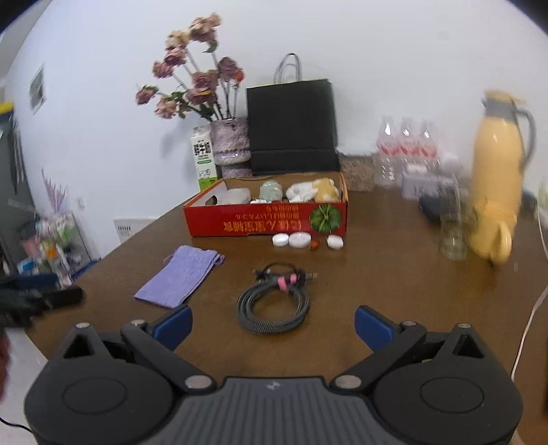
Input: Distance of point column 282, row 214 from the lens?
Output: Point column 282, row 214 has a depth from the camera of 458 mm.
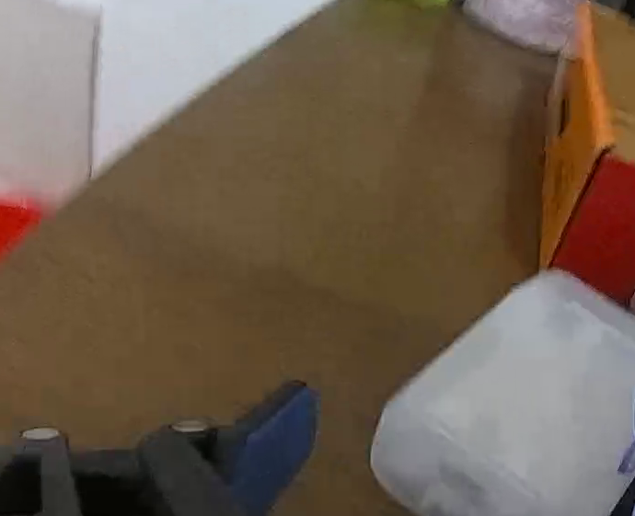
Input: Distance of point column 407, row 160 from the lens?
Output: Point column 407, row 160 has a depth from the camera of 334 mm.
